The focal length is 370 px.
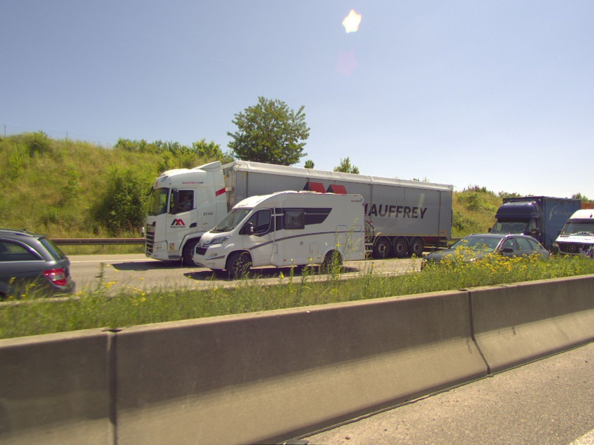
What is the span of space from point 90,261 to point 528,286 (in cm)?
497

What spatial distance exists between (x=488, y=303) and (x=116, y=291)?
23.4 feet

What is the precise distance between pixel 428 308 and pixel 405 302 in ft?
1.09

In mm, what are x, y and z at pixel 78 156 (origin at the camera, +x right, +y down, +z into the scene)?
(-16951, -4905, 27833)

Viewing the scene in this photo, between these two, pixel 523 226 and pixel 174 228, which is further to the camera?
pixel 523 226

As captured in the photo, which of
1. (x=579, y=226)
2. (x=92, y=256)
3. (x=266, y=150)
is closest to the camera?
(x=92, y=256)

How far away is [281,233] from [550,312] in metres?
7.68

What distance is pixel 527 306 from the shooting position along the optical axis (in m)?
4.65

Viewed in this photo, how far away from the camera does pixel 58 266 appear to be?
5.35 meters

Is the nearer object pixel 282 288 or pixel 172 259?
pixel 282 288

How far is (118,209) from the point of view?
72.8ft

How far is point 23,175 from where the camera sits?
23198 millimetres

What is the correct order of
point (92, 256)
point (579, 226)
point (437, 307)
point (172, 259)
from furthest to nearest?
1. point (579, 226)
2. point (172, 259)
3. point (437, 307)
4. point (92, 256)

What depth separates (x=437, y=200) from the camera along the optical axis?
2108 cm

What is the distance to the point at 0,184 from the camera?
22.0 meters

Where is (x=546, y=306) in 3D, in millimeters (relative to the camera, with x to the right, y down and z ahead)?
(3234, 1054, 4859)

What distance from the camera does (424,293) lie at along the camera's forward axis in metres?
3.65

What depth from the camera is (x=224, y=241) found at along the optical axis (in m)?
10.6

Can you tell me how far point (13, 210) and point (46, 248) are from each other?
19320 mm

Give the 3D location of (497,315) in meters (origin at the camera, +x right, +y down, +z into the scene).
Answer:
(2.30, 1.03, 4.27)

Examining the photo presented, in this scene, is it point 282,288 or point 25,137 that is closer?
point 282,288

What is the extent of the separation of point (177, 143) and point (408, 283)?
122 feet

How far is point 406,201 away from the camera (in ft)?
64.6
